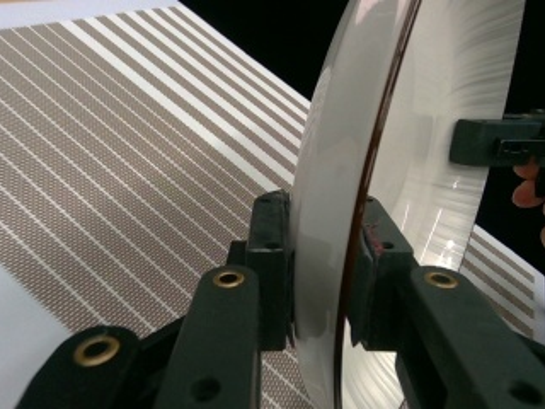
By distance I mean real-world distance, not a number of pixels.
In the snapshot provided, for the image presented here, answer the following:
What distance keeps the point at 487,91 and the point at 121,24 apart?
301mm

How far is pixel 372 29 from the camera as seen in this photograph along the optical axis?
0.213ft

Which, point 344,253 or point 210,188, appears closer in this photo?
point 344,253

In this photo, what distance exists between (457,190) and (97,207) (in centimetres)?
20.4

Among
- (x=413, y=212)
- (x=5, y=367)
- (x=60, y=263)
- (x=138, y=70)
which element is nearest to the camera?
(x=5, y=367)

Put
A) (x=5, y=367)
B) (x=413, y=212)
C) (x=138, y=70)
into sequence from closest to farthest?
(x=5, y=367), (x=413, y=212), (x=138, y=70)

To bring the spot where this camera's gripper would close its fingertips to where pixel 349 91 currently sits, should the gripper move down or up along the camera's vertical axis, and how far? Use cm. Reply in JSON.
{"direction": "up", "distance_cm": 2.8}

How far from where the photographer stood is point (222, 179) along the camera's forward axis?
0.851ft

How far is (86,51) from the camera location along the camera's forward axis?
28.7 centimetres

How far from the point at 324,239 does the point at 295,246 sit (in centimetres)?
1.1

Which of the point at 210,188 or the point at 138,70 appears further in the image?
the point at 138,70

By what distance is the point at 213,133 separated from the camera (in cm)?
28.6

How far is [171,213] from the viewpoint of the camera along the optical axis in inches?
8.86

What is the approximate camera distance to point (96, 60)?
0.939ft

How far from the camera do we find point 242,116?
0.316 meters

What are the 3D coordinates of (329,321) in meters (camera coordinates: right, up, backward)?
(0.011, -0.023, -0.073)

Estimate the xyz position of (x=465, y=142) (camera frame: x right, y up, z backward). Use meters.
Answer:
(0.104, 0.033, -0.197)

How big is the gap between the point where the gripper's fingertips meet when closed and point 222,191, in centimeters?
14.7

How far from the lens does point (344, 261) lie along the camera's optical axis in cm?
6.8

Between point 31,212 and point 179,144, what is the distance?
0.345ft

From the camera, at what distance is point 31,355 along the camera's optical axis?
0.504ft

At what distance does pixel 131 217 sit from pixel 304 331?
0.159 meters

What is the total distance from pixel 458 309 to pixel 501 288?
11.42 inches

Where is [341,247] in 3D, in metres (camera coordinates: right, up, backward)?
(0.013, -0.008, -0.068)

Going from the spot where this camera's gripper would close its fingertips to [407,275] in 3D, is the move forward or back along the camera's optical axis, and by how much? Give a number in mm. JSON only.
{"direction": "back", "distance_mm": 39}

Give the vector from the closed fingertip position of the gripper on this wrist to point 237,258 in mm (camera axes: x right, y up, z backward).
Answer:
(-19, -5, 23)

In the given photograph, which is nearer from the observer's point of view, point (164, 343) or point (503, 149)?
point (164, 343)
